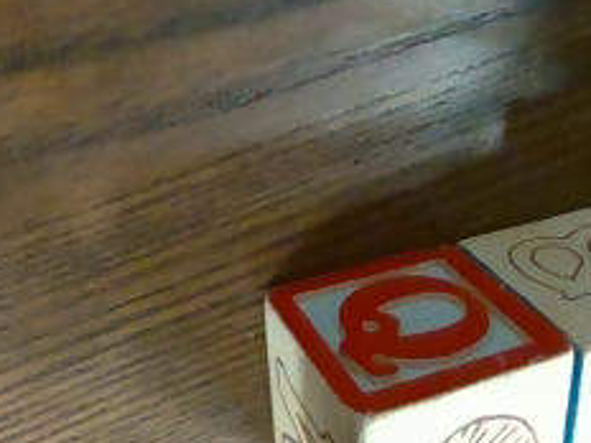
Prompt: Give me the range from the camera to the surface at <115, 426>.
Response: Around 11.4 cm.

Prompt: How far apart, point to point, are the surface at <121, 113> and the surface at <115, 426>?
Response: About 4.4 cm.

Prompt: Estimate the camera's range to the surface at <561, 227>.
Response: It's roughly 12.3 cm from the lens.

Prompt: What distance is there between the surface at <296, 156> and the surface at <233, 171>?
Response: Roughly 0.9 cm.

